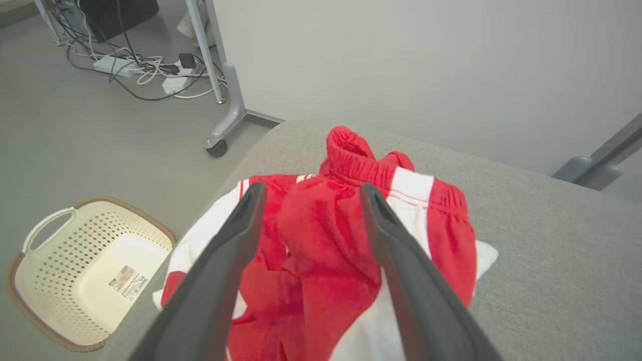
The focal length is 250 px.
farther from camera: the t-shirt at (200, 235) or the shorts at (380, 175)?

The t-shirt

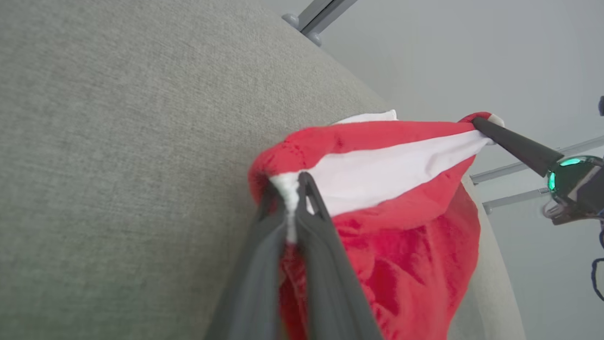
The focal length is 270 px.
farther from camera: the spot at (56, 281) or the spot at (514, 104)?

The spot at (514, 104)

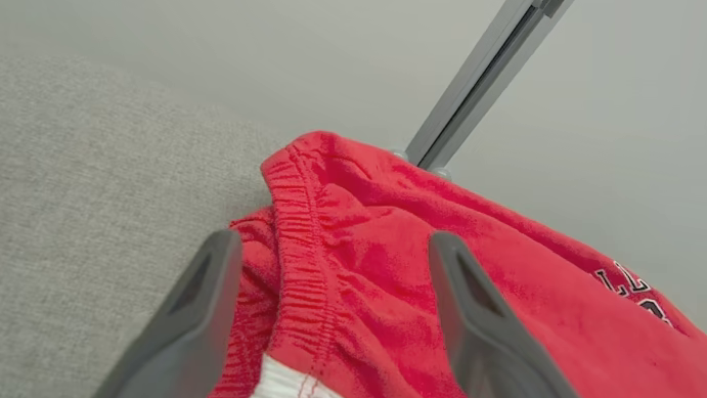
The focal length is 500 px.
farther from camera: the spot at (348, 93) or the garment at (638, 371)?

The spot at (348, 93)

